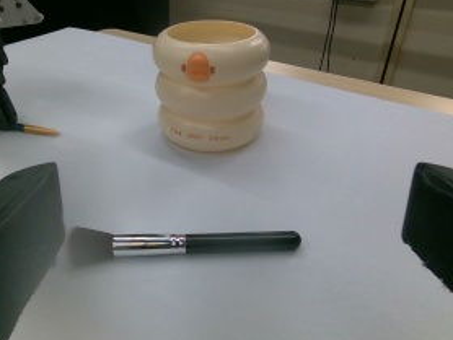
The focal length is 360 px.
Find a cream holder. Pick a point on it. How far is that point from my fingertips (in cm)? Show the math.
Where the fingertips would meet: at (227, 170), depth ≈ 11.2 cm
Cream holder: at (211, 52), depth ≈ 27.1 cm
Ahead = object depth - fingertip depth = 27.1 - 11.2 = 15.9 cm
Right of the fingertips ≈ 0.0 cm
Down from the fingertips ≈ -8.1 cm
Distance = √(ahead² + right² + down²) = √(15.9² + 0.0² + (-8.1)²) = 17.8 cm
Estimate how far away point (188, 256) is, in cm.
22.6
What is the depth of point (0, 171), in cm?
30.4
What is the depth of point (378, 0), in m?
1.317
